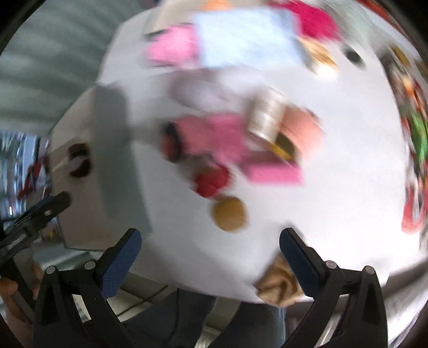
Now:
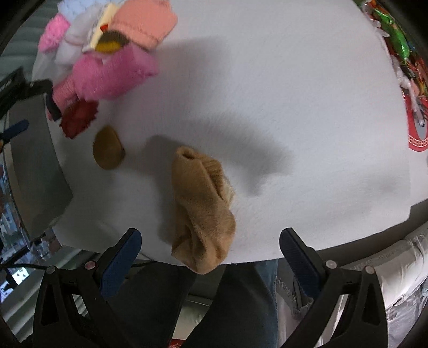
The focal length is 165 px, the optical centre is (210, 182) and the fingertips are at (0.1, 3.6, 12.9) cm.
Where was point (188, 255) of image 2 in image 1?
[276, 296]
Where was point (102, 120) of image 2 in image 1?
[233, 192]
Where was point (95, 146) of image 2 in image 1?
[220, 209]
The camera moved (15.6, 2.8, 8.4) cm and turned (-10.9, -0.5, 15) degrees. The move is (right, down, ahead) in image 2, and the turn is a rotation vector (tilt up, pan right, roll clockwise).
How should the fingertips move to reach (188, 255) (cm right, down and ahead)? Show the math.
Match in image 1: (276, 296)
Lens distortion: too large to triangulate
Estimated depth ≈ 14.7 cm
Right of the camera ≈ -2.1 cm
Down from the camera ≈ 7.1 cm
From the fingertips = (right, down, depth) - fingertips = (-2.1, 7.1, 14.7) - (0.1, 3.6, 12.9) = (-2.2, 3.5, 1.8) cm
Between the fingers? no
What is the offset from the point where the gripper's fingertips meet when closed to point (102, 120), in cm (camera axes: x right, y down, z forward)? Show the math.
Match in image 1: (233, 192)
Lens distortion: too large to triangulate
Estimated depth ≈ 16.4 cm
Right of the camera ≈ -13.6 cm
Down from the camera ≈ -7.8 cm
From the fingertips = (right, down, depth) - fingertips = (-13.6, -7.8, 16.4) - (0.1, 3.6, 12.9) = (-13.7, -11.4, 3.5) cm
Between the fingers? no
